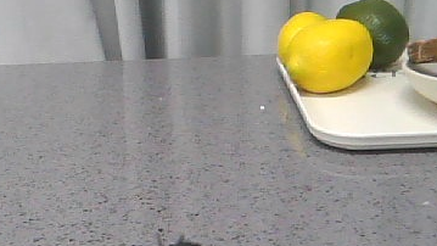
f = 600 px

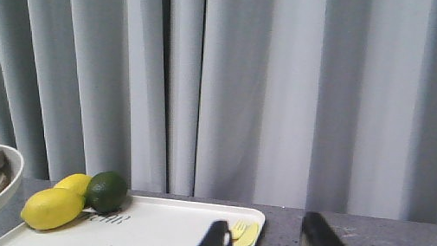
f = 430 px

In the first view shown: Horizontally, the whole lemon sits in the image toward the right.
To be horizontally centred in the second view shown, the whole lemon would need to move right.
